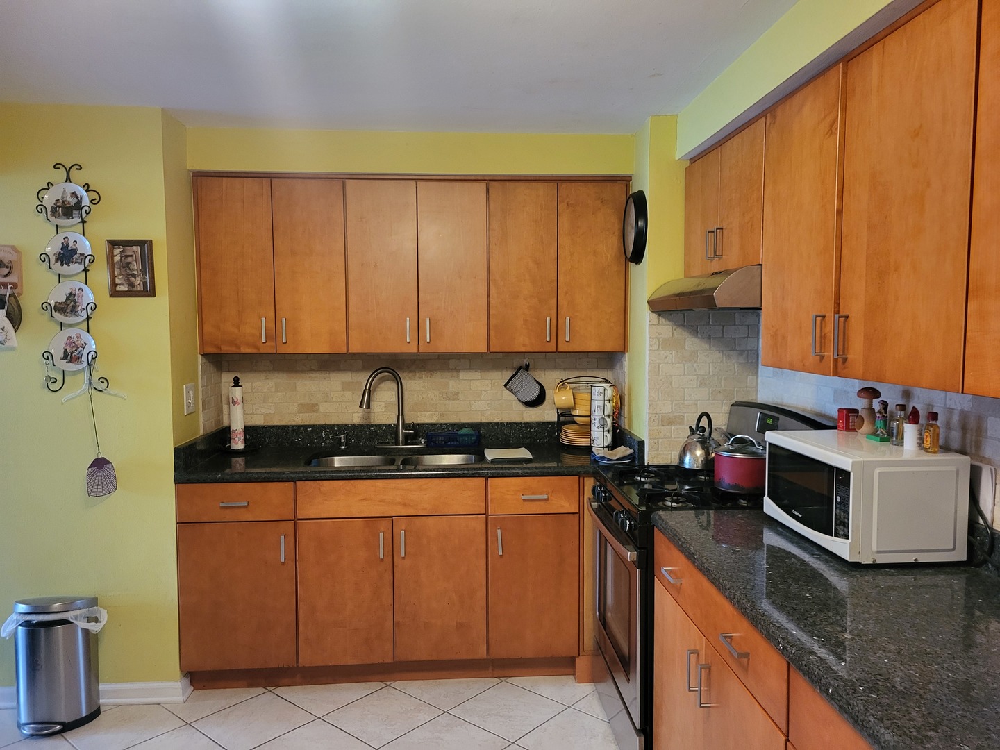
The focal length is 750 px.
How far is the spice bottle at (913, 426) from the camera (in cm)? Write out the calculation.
Edge pixels: (913, 406), (911, 450)
True size ~ 11.1 cm
Apparent size = sqrt((913 - 911)**2 + (450 - 406)**2) = 44 px
Distance = focal length * true size / apparent size = 750 * 11.1 / 44 = 189.2 cm
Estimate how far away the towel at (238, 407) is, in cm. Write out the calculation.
Edge pixels: (236, 374), (237, 450)
True size ~ 33.9 cm
Apparent size = sqrt((237 - 236)**2 + (450 - 374)**2) = 76 px
Distance = focal length * true size / apparent size = 750 * 33.9 / 76 = 334.5 cm
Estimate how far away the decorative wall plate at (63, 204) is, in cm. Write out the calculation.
Edge pixels: (41, 203), (90, 203)
True size ~ 18.2 cm
Apparent size = 90 - 41 = 49 px
Distance = focal length * true size / apparent size = 750 * 18.2 / 49 = 278.6 cm
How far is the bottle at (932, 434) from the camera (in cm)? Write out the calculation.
Edge pixels: (932, 411), (930, 453)
True size ~ 10.7 cm
Apparent size = sqrt((932 - 930)**2 + (453 - 411)**2) = 42 px
Distance = focal length * true size / apparent size = 750 * 10.7 / 42 = 191.1 cm
